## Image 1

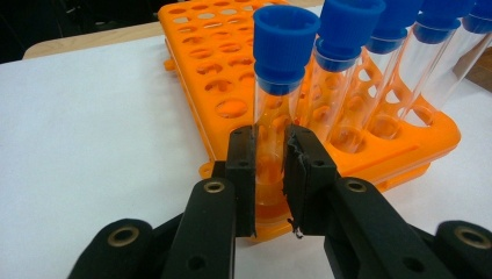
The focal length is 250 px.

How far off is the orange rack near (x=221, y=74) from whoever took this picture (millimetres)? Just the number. 167
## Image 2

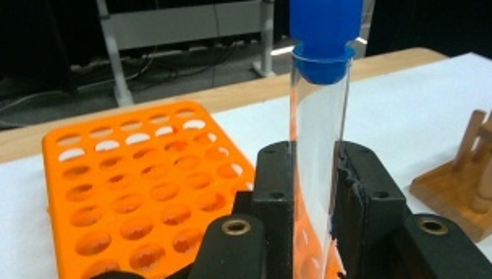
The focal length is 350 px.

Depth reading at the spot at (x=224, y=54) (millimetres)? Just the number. 2246
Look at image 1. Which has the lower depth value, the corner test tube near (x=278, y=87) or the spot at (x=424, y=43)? corner test tube near (x=278, y=87)
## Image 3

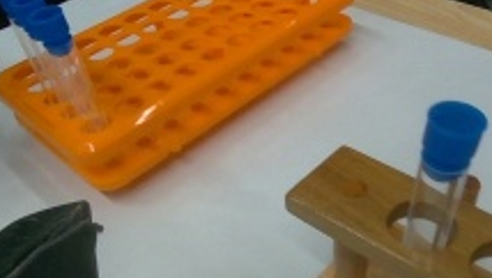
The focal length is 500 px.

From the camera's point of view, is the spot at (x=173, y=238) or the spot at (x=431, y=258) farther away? spot at (x=173, y=238)
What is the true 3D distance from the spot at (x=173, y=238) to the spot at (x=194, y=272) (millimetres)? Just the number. 29
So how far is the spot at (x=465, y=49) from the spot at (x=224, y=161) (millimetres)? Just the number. 213
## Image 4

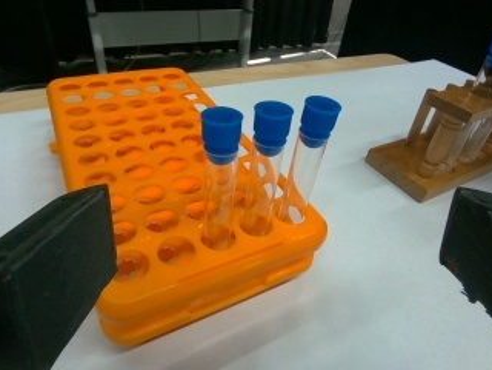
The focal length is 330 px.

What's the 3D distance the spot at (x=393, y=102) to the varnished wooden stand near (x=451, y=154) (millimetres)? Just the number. 175
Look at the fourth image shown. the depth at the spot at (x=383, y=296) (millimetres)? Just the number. 210
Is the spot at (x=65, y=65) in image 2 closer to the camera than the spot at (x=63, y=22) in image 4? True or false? True
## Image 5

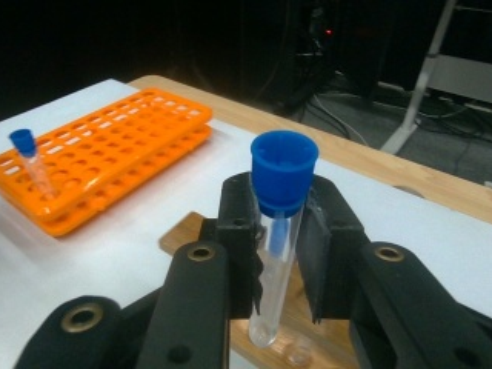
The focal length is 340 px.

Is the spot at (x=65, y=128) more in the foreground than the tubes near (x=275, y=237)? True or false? False
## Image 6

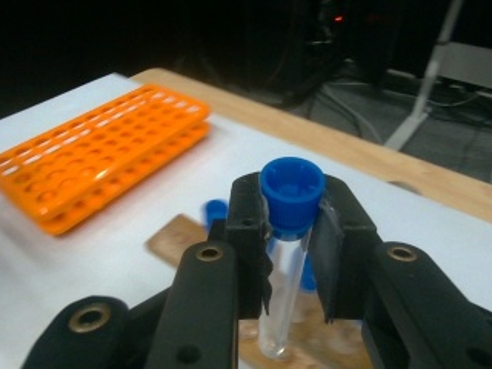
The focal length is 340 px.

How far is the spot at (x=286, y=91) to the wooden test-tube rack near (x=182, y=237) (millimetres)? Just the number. 1578
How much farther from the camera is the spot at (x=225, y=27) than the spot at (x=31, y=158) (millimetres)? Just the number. 1193
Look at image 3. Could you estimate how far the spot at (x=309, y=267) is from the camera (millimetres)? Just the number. 252
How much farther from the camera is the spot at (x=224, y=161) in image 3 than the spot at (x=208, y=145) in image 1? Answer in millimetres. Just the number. 185
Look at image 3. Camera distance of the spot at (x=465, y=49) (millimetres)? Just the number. 386
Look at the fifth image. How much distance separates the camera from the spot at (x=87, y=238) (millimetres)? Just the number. 329
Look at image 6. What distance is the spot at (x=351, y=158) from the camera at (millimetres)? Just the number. 464
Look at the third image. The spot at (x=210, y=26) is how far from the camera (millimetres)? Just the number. 366
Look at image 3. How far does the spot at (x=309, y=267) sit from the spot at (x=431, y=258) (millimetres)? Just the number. 113
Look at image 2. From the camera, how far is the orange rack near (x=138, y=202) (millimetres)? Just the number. 221
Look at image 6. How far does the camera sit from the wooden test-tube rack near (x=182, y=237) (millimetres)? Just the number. 231
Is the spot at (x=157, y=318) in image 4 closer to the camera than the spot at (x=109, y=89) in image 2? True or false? True
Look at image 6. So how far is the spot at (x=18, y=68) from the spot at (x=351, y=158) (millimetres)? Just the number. 1125
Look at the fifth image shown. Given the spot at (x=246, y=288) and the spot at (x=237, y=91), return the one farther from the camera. spot at (x=237, y=91)
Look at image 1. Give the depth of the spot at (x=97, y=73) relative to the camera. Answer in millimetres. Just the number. 262
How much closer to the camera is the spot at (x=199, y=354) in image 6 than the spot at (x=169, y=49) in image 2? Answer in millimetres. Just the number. 2125
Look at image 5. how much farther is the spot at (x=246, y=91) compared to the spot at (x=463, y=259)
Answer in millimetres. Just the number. 1377
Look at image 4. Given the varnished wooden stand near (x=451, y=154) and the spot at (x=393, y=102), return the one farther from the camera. spot at (x=393, y=102)
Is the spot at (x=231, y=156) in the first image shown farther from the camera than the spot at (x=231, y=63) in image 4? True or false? False
